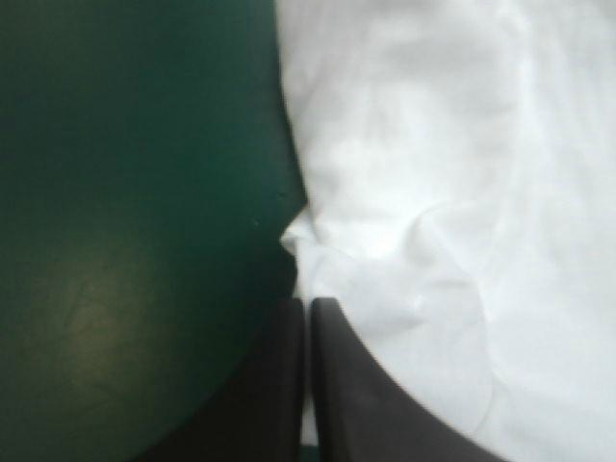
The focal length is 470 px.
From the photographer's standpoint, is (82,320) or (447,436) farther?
(82,320)

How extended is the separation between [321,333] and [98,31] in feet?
0.474

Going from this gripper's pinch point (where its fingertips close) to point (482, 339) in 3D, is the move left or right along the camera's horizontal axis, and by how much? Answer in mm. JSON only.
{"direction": "right", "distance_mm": 61}

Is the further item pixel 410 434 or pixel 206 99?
pixel 206 99

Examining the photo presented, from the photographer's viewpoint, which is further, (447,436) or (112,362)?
(112,362)

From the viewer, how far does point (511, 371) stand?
17.2cm

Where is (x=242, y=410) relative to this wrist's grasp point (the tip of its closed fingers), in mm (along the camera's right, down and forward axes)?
(-11, -1, -49)

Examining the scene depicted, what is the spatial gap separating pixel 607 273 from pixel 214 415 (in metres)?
0.164

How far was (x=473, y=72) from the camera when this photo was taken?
0.562ft

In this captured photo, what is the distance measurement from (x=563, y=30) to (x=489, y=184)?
0.208 feet

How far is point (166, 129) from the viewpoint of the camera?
0.585 ft

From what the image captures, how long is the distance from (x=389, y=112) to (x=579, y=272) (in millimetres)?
92

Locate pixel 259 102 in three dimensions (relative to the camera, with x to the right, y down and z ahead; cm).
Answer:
(-1.7, -3.9, 17.7)

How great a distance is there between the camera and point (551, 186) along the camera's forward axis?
17.7 cm

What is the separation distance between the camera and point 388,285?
0.523ft

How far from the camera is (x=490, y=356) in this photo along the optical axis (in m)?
0.171

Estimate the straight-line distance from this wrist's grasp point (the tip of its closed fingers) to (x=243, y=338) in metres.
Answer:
0.061

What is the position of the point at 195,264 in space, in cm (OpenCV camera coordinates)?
(-4.0, 2.1, 17.5)

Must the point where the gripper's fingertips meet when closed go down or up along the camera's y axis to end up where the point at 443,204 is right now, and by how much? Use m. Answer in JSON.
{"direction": "up", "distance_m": 0.033}

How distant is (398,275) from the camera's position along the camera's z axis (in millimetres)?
162

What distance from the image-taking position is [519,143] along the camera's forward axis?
175 mm

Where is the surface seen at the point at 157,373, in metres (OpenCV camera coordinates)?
(-0.053, 0.060, 0.174)

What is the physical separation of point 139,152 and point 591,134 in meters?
0.167

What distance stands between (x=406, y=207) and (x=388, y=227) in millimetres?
10

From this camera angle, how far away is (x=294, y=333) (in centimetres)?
9.6
